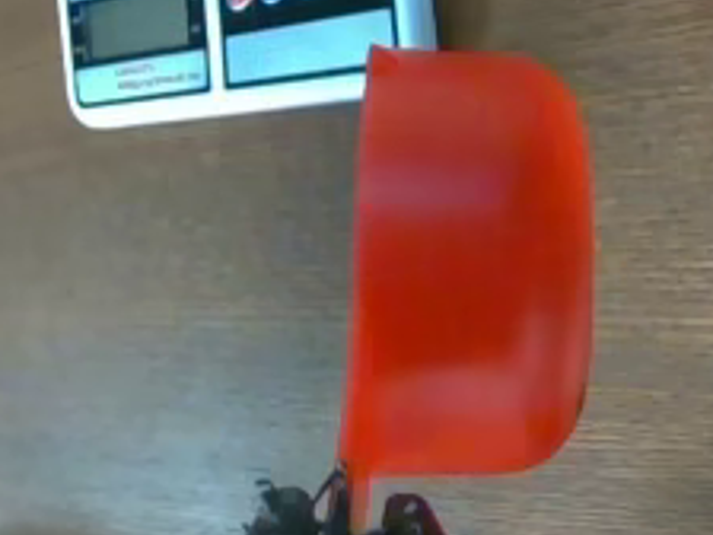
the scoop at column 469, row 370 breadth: 2.3cm
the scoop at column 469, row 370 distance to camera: 9.7cm
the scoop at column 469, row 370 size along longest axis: 4.2cm
